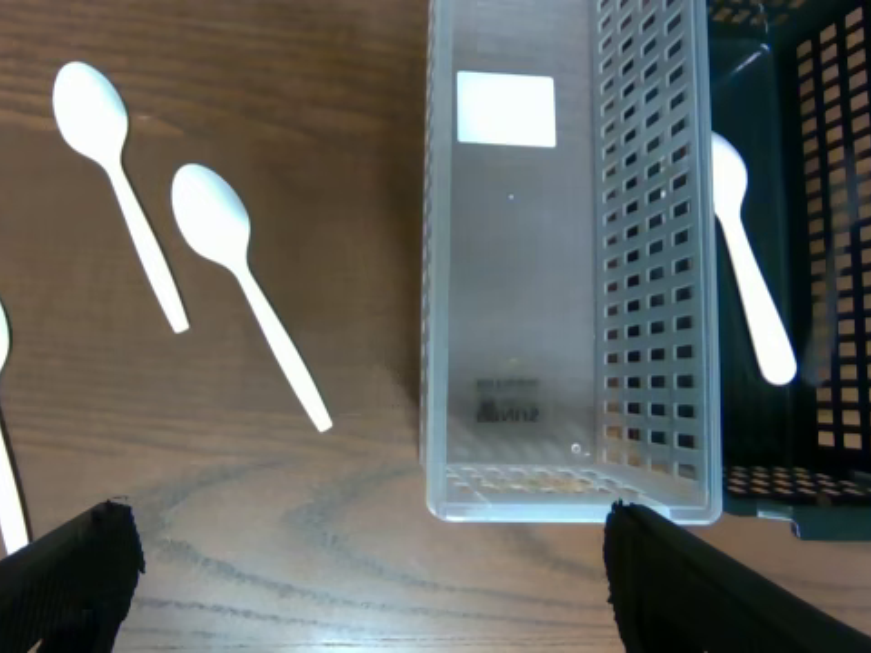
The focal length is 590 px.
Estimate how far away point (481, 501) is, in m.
0.250
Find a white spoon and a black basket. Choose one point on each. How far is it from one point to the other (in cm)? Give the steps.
White spoon: at (205, 202), depth ≈ 33.2 cm
Black basket: at (826, 109), depth ≈ 33.6 cm
Gap in the image plane ≈ 35.9 cm
Depth gap = 33.6 − 33.2 = 0.4 cm
Distance = √(gap in the image plane² + depth gap²) = √(35.9² + 0.4²) = 35.9 cm
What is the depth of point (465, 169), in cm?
34.9
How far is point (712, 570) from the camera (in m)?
0.070
